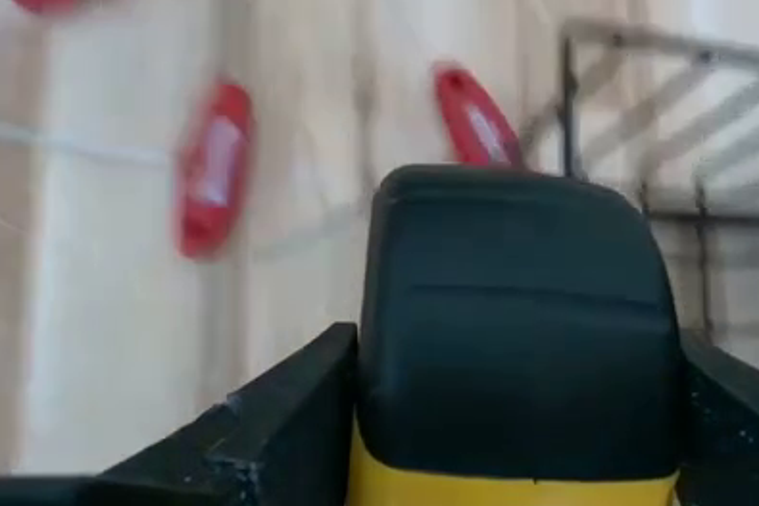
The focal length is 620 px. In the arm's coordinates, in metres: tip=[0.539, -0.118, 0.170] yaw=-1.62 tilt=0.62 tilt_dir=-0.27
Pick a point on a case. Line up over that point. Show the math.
Case: pixel (385, 379)
Spot straight below the gripper: (508, 354)
Gap right in the picture ≈ -0.023 m
Gap up in the picture ≈ -0.006 m
Picture right, in the arm's axes = (cos(yaw), sin(yaw)) = (cos(-1.62), sin(-1.62)) = (-0.049, -0.999)
Picture up, in the arm's axes = (-sin(yaw), cos(yaw)) = (0.999, -0.049)
Move = gap right × picture right + gap up × picture up = -0.023 × (-0.049, -0.999) + (-0.006) × (0.999, -0.049) = (-0.005, 0.023) m
Goal = tip + move = (0.539, -0.118) + (-0.005, 0.023) = (0.534, -0.095) m
Distance to move = √((-0.005)² + 0.023²) = 0.024 m
Lined up to begin with (within 0.02 m)? 0.024 ≥ 0.02, so no
